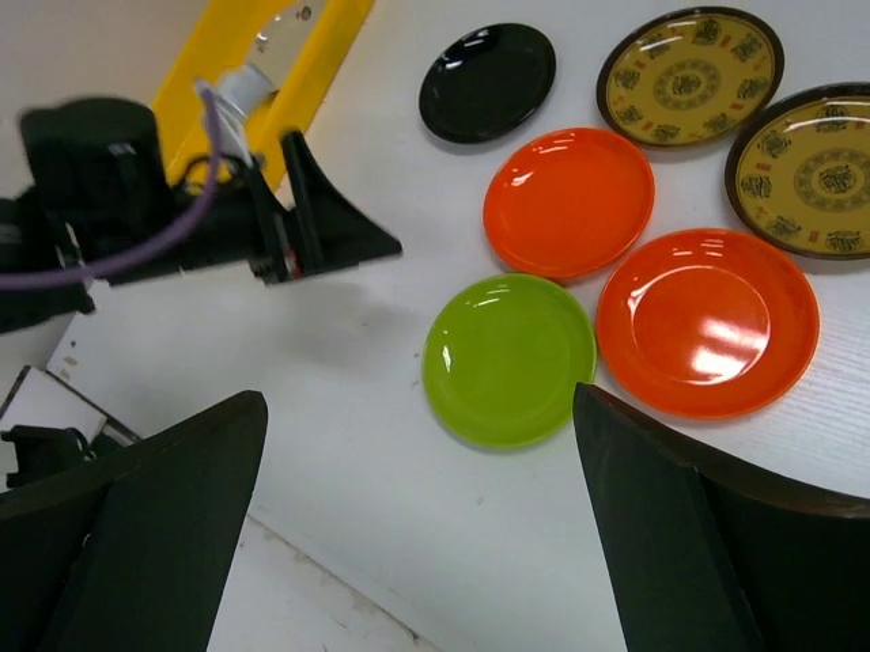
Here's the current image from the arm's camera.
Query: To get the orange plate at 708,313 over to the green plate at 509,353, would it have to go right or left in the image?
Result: left
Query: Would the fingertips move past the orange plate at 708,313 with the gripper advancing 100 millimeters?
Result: no
